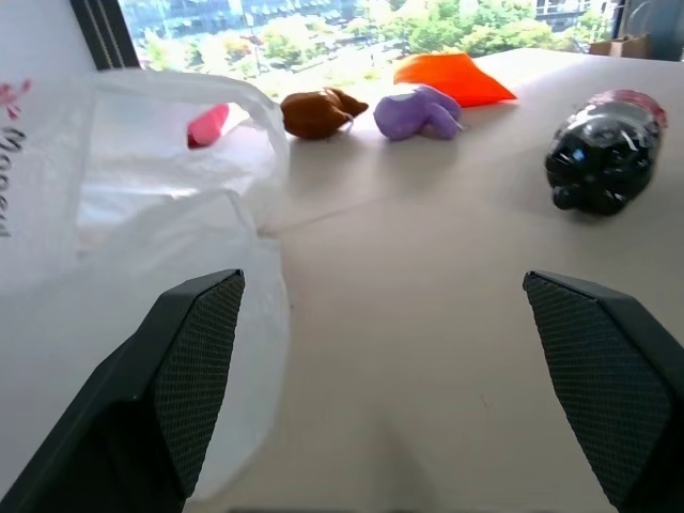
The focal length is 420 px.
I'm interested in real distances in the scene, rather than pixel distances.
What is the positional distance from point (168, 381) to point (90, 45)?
2.072 ft

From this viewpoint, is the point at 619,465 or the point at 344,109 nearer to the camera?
the point at 619,465

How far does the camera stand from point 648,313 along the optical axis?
73 mm

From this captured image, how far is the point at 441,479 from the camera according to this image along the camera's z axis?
0.137 metres

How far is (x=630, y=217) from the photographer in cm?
26.5

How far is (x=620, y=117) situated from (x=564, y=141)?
0.134 feet

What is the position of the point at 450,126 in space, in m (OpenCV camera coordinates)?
(0.111, -0.137, 0.435)

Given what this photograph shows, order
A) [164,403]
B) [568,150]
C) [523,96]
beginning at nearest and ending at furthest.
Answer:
[164,403] < [568,150] < [523,96]

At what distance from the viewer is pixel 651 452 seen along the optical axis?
0.200 ft

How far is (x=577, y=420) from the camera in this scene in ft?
0.267

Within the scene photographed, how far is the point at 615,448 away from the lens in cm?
6.9

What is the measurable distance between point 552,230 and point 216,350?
241 mm

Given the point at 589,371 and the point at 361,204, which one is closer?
the point at 589,371

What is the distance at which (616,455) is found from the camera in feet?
0.226

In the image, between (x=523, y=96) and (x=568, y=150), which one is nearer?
(x=568, y=150)

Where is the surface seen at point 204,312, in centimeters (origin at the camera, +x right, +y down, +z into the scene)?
(-2.6, 1.0, 7.8)

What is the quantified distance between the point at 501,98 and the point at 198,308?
1.799 feet

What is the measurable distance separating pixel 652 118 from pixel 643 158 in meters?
0.051

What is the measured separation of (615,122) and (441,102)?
21.2cm

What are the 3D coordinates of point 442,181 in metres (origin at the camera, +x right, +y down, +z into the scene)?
(0.083, -0.064, 0.351)

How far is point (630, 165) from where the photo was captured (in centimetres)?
25.2

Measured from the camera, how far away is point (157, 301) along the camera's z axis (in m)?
0.075

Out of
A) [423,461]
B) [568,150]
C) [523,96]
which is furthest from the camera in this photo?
[523,96]
